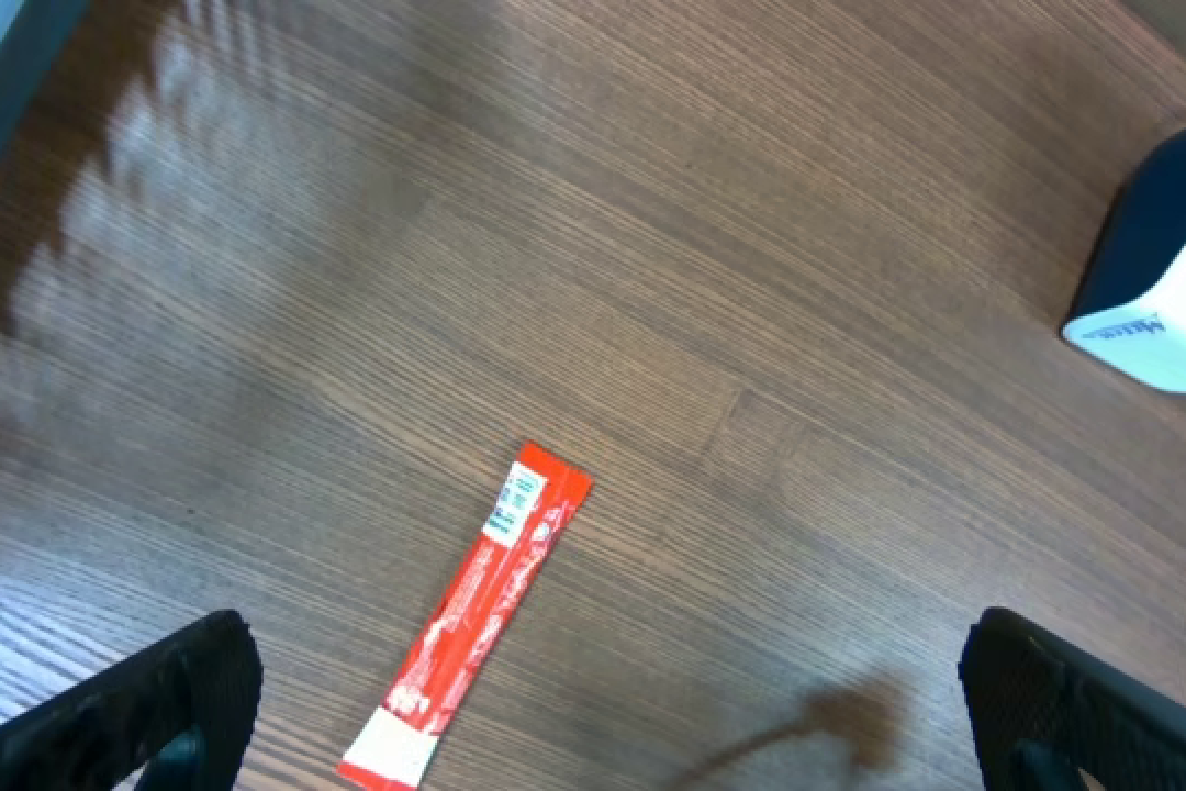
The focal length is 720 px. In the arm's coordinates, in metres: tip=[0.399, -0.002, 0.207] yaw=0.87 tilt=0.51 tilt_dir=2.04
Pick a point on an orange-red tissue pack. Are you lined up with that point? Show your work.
Orange-red tissue pack: at (547, 486)
Going straight down, the gripper lands at: (503, 480)
Gap right in the image: about 0.020 m
Gap up in the image: about -0.003 m
Image right, in the arm's axes = (cos(yaw), sin(yaw)) = (cos(0.87), sin(0.87)) = (0.645, 0.764)
Image up, in the arm's axes = (-sin(yaw), cos(yaw)) = (-0.764, 0.645)
Move = gap right * image right + gap up * image up = 0.020 * (0.645, 0.764) + (-0.003) * (-0.764, 0.645) = (0.015, 0.013) m
Target = tip + move = (0.399, -0.002) + (0.015, 0.013) = (0.414, 0.011) m
Distance to move = sqrt(0.015^2 + 0.013^2) = 0.01985 m
Lined up (within 0.02 m)? 0.01985 < 0.02, so yes
